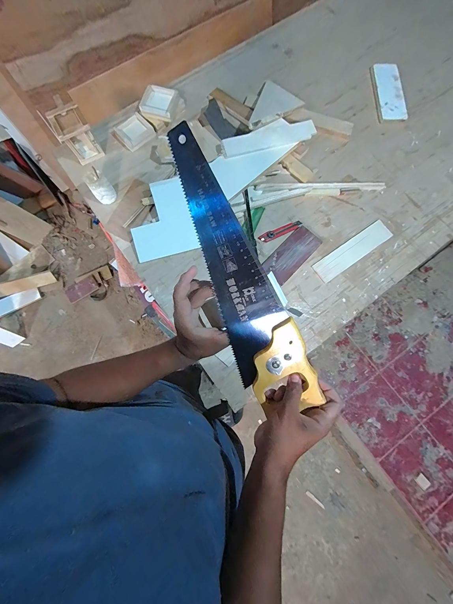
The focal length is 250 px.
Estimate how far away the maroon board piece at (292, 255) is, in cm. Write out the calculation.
Opposite edges: (309, 230), (268, 274)
Real size across the view ≈ 19.6 cm
Size in pixels = √((309 - 268)² + (274 - 230)²) = 60 px
Depth = focal length × real size / size in pixels = 250 × 19.6 / 60 = 81.7 cm
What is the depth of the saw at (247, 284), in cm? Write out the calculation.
Opposite edges: (195, 139), (302, 411)
Real size across the view ≈ 39.5 cm
Size in pixels = √((302 - 195)² + (411 - 139)²) = 292 px
Depth = focal length × real size / size in pixels = 250 × 39.5 / 292 = 33.8 cm
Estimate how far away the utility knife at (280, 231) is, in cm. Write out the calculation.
Opposite edges: (259, 240), (302, 223)
Real size across the view ≈ 15.4 cm
Size in pixels = √((302 - 259)² + (240 - 223)²) = 46 px
Depth = focal length × real size / size in pixels = 250 × 15.4 / 46 = 83.7 cm
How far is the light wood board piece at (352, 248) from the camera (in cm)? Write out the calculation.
Opposite edges: (318, 275), (386, 227)
Real size across the view ≈ 27.5 cm
Size in pixels = √((386 - 318)² + (275 - 227)²) = 83 px
Depth = focal length × real size / size in pixels = 250 × 27.5 / 83 = 82.8 cm
